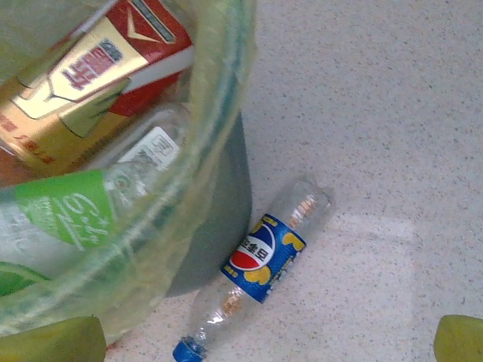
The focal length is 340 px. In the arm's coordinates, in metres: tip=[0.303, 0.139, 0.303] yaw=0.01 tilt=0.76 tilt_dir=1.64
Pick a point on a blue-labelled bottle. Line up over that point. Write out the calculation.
Blue-labelled bottle: at (224, 307)
Going straight down, the gripper lands at: (282, 317)
Offset right in the image: about -0.056 m
Offset up in the image: about 0.010 m
Image right, in the arm's axes = (cos(yaw), sin(yaw)) = (cos(0.01), sin(0.01)) = (1.000, 0.010)
Image up, in the arm's axes = (-sin(yaw), cos(yaw)) = (-0.010, 1.000)
Move = offset right * image right + offset up * image up = -0.056 * (1.000, 0.010) + 0.010 * (-0.010, 1.000) = (-0.056, 0.009) m
New position = tip + move = (0.303, 0.139) + (-0.056, 0.009) = (0.247, 0.148) m
Distance to move = sqrt((-0.056)^2 + 0.009^2) = 0.057 m
Lined up to begin with (within 0.02 m)? 0.057 >= 0.02, so no
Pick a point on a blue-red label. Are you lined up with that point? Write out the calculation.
Blue-red label: at (272, 246)
Going straight down, the gripper lands at: (282, 317)
Offset right in the image: about -0.008 m
Offset up in the image: about 0.069 m
Image right, in the arm's axes = (cos(yaw), sin(yaw)) = (cos(0.01), sin(0.01)) = (1.000, 0.010)
Image up, in the arm's axes = (-sin(yaw), cos(yaw)) = (-0.010, 1.000)
Move = offset right * image right + offset up * image up = -0.008 * (1.000, 0.010) + 0.069 * (-0.010, 1.000) = (-0.009, 0.069) m
New position = tip + move = (0.303, 0.139) + (-0.009, 0.069) = (0.294, 0.208) m
Distance to move = sqrt((-0.009)^2 + 0.069^2) = 0.070 m
Lined up (within 0.02 m)? 0.070 >= 0.02, so no
